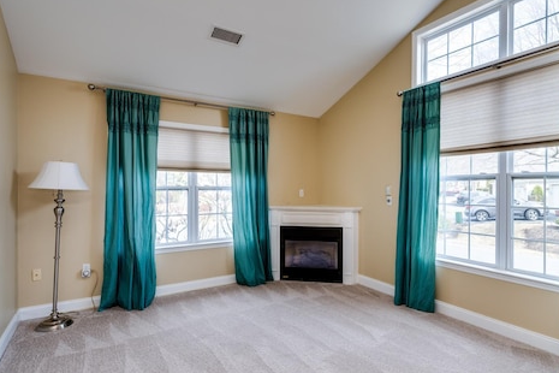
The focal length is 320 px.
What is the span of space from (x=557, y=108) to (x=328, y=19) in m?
2.17

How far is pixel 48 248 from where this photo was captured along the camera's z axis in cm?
344

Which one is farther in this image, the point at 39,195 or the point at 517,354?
the point at 39,195

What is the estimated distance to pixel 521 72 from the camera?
265 centimetres

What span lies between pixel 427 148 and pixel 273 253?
247cm

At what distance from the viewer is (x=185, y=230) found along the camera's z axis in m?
4.26

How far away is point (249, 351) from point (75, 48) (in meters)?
3.16

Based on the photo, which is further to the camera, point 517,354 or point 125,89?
point 125,89

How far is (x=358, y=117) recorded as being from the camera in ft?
14.3

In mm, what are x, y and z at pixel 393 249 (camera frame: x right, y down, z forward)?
(1391, 763, 3802)

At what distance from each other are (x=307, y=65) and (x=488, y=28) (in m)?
1.91

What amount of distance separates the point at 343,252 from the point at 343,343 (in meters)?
1.73

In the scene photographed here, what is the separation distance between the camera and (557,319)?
2378 millimetres

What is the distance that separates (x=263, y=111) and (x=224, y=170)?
1.00 m

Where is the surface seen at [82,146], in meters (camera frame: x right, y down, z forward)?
(-2.08, -0.43, 3.62)

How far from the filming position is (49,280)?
3.47 metres

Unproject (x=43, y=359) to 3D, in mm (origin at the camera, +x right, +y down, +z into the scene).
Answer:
(-1770, 1309, 2587)

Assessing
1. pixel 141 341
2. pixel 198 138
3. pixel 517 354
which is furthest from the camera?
pixel 198 138

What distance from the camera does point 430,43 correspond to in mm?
3507

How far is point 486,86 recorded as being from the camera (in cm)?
291

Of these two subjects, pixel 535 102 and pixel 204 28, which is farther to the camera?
pixel 204 28

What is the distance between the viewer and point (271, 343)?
2724 mm

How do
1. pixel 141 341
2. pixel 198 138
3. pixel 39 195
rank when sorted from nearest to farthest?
pixel 141 341
pixel 39 195
pixel 198 138
